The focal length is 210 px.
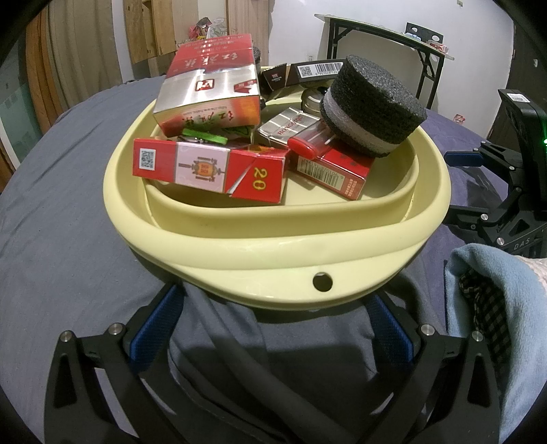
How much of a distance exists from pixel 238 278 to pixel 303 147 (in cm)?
8.9

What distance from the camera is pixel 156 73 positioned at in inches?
51.09

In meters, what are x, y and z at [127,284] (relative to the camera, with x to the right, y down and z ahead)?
(-0.091, 0.040, 0.106)

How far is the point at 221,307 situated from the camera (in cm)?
9.5

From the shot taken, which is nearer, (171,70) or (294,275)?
(294,275)

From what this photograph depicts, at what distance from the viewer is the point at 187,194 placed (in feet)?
0.42

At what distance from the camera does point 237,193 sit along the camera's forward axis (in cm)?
11.0

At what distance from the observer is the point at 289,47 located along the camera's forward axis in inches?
54.70

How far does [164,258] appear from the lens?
0.08 meters

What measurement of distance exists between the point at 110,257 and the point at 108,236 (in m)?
0.02

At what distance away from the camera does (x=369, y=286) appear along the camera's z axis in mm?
70

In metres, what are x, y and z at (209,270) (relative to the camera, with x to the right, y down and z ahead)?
(-0.023, 0.018, 0.074)

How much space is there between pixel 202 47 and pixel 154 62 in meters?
1.93

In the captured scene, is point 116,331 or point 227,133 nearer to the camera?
point 116,331

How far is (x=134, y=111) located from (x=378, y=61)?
1.93m

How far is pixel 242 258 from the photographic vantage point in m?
0.07

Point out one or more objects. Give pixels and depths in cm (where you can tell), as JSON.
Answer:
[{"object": "yellow basin", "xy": [274, 245], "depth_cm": 7.4}, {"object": "black foam puck", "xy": [373, 109]}]

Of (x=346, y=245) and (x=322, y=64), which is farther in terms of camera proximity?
(x=322, y=64)
